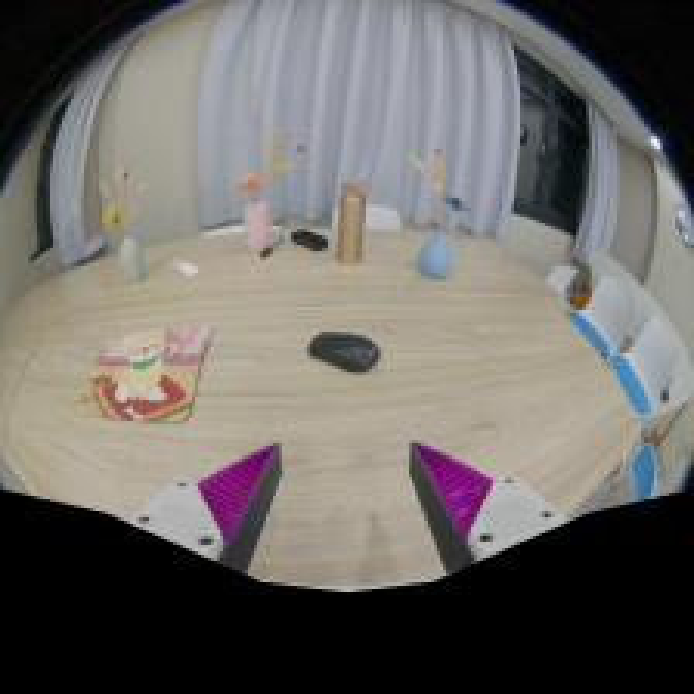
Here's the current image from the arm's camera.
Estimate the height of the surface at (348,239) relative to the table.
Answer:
It's 67 mm up.
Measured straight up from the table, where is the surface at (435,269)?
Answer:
Its height is 34 mm.
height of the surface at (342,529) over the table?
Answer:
Its height is 0 mm.
